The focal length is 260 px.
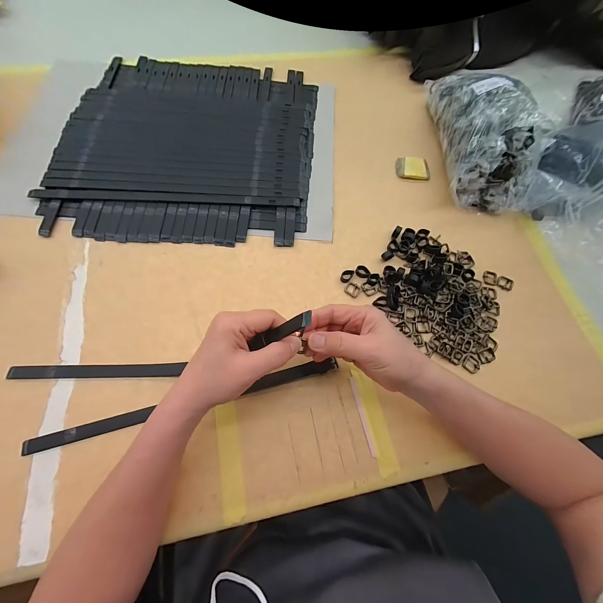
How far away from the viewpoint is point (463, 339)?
36.2 centimetres

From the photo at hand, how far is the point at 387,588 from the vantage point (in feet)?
0.750

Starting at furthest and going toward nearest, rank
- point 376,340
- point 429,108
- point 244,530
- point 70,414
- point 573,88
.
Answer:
point 573,88, point 429,108, point 244,530, point 70,414, point 376,340

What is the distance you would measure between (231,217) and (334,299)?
0.205 metres

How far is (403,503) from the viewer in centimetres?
41.7

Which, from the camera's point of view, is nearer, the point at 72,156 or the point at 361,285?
the point at 361,285

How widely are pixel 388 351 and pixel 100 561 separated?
30.2cm

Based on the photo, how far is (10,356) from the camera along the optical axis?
12.84 inches

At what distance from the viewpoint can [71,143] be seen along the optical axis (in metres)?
0.444

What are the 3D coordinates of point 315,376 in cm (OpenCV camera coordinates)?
(1.8, 9.7, 34.1)

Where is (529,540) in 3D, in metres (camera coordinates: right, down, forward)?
(0.459, 0.483, 0.530)

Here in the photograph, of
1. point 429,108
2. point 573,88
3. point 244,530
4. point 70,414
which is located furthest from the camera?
point 573,88

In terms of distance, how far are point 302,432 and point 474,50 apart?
832mm

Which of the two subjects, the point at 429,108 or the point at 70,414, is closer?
the point at 70,414

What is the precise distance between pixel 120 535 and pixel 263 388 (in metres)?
0.177

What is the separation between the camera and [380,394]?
334 mm

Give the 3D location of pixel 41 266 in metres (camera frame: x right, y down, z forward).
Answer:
(-0.369, -0.050, 0.373)

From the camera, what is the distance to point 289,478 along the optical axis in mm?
296

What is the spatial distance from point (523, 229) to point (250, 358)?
509 mm

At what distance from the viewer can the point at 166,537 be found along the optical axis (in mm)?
266

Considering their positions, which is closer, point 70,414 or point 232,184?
point 70,414

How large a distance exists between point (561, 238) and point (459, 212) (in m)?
0.157

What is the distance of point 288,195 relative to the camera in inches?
17.05
